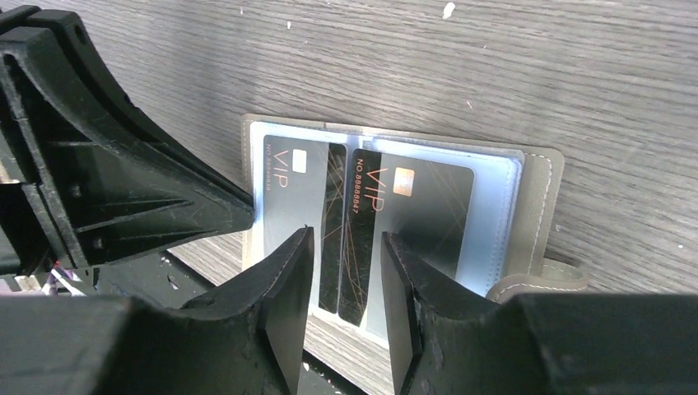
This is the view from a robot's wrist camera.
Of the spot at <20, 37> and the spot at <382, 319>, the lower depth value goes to the spot at <20, 37>.
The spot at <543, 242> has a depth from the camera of 13 centimetres.
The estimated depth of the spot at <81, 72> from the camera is 15 centimetres.
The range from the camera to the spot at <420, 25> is 14 centimetres.
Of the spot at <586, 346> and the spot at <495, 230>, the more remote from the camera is the spot at <495, 230>.
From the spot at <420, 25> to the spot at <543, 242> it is 10 centimetres.
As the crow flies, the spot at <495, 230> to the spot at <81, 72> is 18 centimetres.
